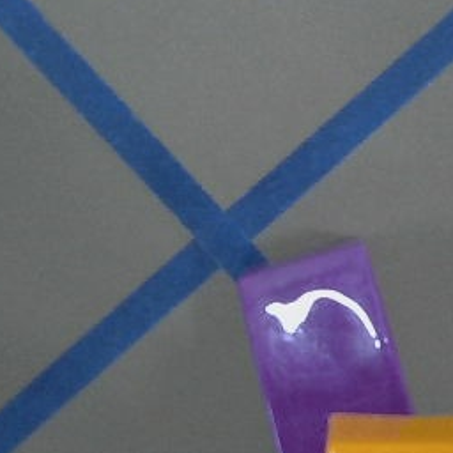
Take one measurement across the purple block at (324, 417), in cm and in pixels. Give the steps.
Physical size ~ 3.3 cm
Endpoints: (274, 431), (409, 396)
Size in the image = sqrt((409 - 274)**2 + (431 - 396)**2) = 139 px
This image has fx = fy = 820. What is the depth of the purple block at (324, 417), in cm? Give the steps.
Depth = focal length * physical size / size in the image = 820 * 3.3 / 139 = 19.5 cm
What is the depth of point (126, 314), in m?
0.207
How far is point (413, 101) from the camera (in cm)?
20.8
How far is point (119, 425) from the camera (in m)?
0.208
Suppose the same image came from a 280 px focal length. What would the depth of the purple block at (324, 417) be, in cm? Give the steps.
Depth = focal length * physical size / size in the image = 280 * 3.3 / 139 = 6.6 cm
